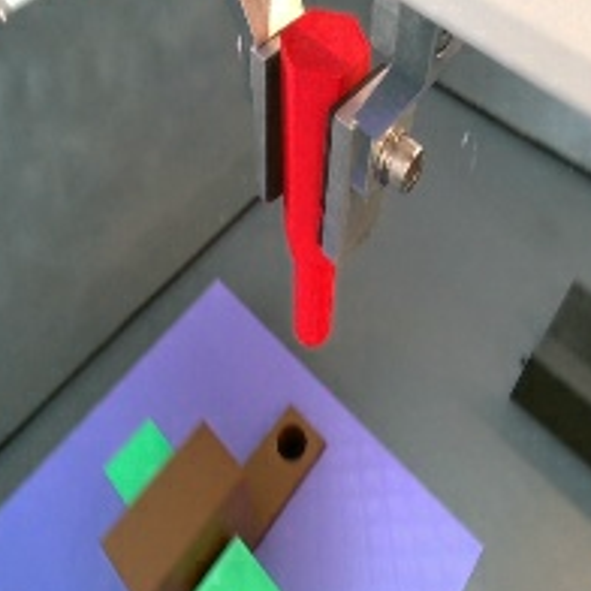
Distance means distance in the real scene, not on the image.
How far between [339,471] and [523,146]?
380 millimetres

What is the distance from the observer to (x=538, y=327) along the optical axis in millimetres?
410

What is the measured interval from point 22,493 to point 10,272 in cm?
13.9

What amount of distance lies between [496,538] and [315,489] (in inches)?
5.40

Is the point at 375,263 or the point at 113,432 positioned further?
the point at 375,263

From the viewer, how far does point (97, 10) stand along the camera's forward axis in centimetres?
39.9

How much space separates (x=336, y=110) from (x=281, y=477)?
206 mm

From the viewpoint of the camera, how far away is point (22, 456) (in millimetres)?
360

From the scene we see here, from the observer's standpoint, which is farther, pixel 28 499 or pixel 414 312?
pixel 414 312

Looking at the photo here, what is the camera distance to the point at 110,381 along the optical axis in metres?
0.39

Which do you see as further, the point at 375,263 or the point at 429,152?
the point at 429,152

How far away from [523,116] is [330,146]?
48.2 cm

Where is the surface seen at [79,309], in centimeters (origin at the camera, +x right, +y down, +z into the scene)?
(-18.1, 0.9, 39.2)

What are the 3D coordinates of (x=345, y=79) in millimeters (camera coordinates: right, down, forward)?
(12, -39, 115)

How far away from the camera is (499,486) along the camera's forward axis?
1.130ft

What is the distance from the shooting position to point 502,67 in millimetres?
527

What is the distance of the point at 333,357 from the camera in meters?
0.40

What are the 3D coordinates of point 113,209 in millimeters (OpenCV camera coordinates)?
(-158, -56, 405)

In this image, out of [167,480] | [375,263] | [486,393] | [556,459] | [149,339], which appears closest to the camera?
[167,480]

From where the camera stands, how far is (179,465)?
21.5 centimetres

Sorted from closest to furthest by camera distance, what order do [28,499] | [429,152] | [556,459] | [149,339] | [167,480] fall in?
[167,480] → [28,499] → [556,459] → [149,339] → [429,152]

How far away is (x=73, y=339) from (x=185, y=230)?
122 millimetres

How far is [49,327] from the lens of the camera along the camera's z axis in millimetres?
379
